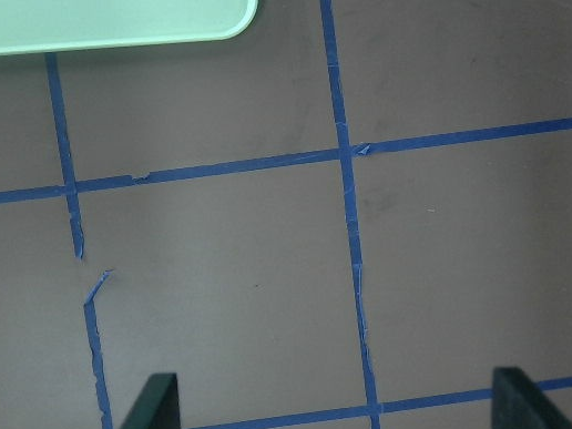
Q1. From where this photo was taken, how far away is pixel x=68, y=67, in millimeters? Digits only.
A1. 443

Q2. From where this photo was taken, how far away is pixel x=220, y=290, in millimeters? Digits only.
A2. 468

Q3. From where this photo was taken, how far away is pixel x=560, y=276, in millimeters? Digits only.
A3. 474

